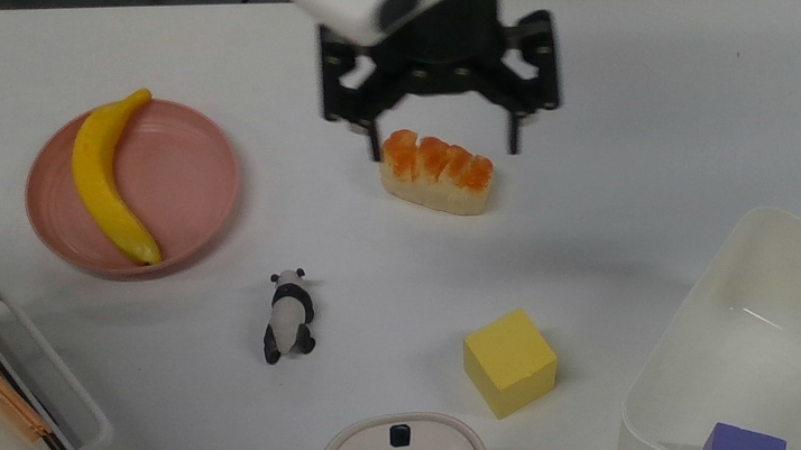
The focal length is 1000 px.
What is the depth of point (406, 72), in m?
0.593
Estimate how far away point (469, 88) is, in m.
0.611
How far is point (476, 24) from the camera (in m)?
0.551
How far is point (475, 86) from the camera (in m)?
0.610
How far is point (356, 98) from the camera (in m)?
0.635
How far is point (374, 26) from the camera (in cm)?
48.9
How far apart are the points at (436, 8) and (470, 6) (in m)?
0.019
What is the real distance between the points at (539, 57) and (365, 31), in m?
0.144
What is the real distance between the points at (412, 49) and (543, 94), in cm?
10.5
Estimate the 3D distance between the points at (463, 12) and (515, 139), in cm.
13.8
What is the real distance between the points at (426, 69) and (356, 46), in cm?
4.3
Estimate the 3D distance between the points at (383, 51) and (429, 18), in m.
0.061
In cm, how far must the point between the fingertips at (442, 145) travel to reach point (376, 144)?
4.7
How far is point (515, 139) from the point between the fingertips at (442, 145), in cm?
5.2
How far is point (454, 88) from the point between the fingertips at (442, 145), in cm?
6.8
